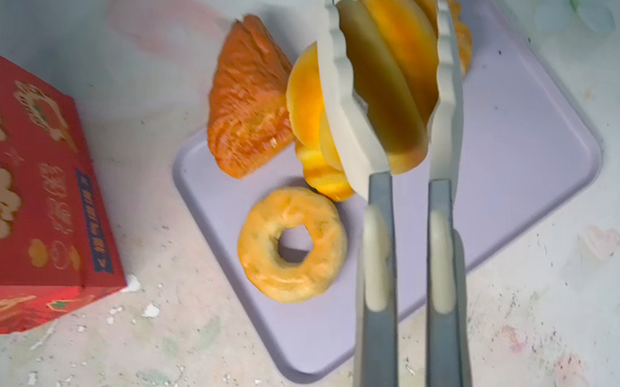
### Could you estimate how far the spot at pixel x=183, y=362 is from the camera (centimeters)? Format: JSON
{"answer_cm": 41.7}

### What's the z-distance of the spot at pixel x=112, y=239 from the camera (centimeters)? Format: JSON
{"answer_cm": 45.8}

### please estimate depth for the spot at pixel x=476, y=54
Measure in centimeters. Format: JSON
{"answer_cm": 39.8}

### Quick one: the spot at pixel x=536, y=345 or the spot at pixel x=59, y=101, which is farther out from the camera? Format: JSON
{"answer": "spot at pixel x=59, y=101"}

### Does the spot at pixel x=27, y=84 sit beyond the 20 centimeters mark from the camera? Format: JSON
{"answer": true}

### Can you tell if the spot at pixel x=496, y=52 is more than 73 centimeters away from the camera? Format: JSON
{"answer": false}

### How far is the spot at pixel x=496, y=52 away from the spot at pixel x=476, y=54 (centimeters)? Format: JSON
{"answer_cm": 2.1}

